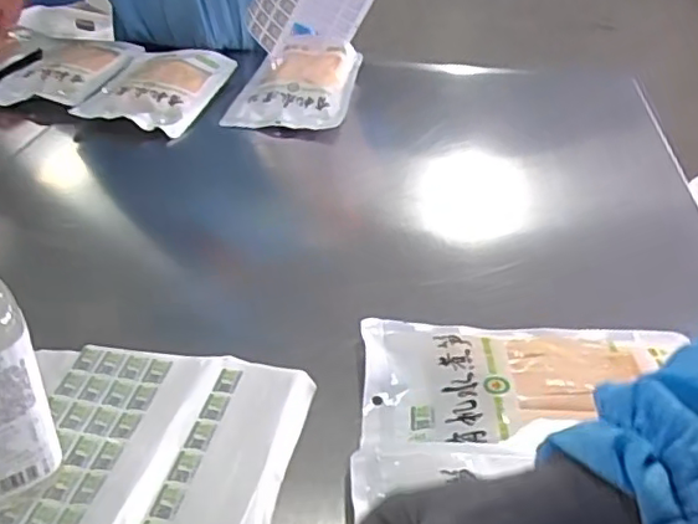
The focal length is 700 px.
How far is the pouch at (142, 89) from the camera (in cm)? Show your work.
Endpoints: (69, 112), (236, 63)
Physical size ≈ 24.9 cm
Size in the image = √((236 - 69)² + (112 - 63)²) = 174 px
Distance from the camera = focal length × physical size / size in the image = 700 × 24.9 / 174 = 100.2 cm
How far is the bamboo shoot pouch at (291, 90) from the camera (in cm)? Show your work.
Endpoints: (220, 124), (362, 56)
Physical size ≈ 22.7 cm
Size in the image = √((362 - 220)² + (124 - 56)²) = 157 px
Distance from the camera = focal length × physical size / size in the image = 700 × 22.7 / 157 = 101.2 cm
